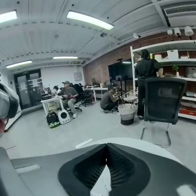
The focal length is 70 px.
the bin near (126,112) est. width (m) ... 0.4
